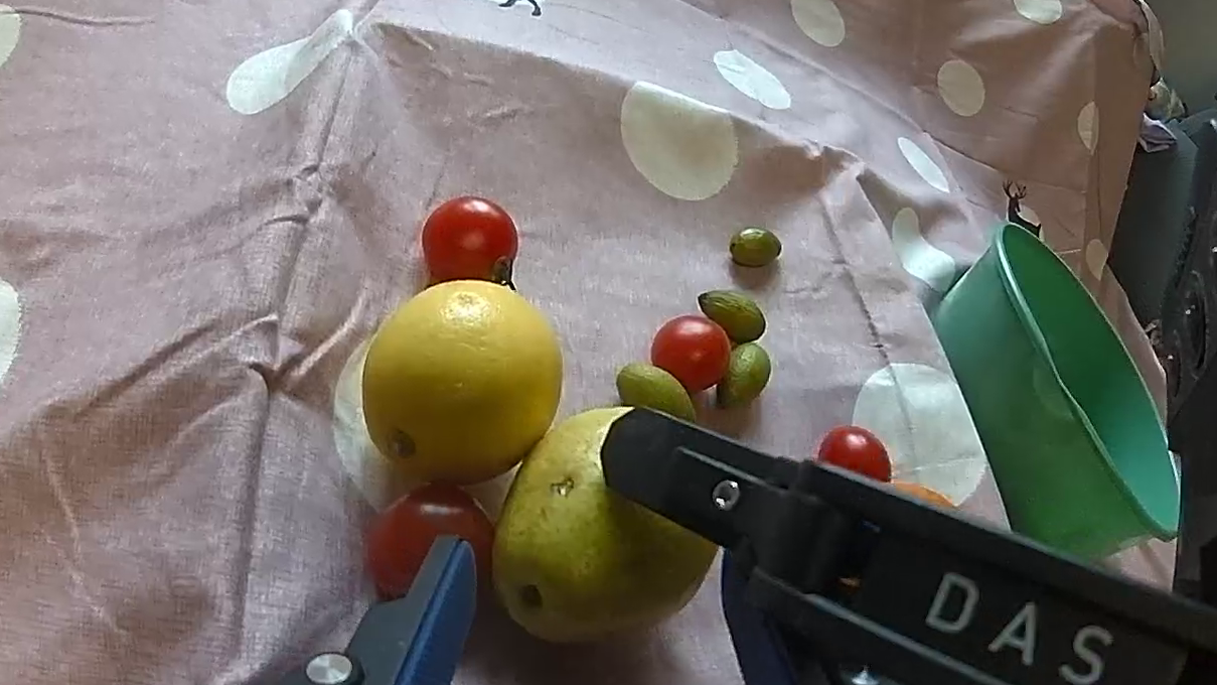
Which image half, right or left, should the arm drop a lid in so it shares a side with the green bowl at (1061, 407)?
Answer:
right
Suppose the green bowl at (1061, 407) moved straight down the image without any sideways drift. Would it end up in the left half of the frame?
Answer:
no
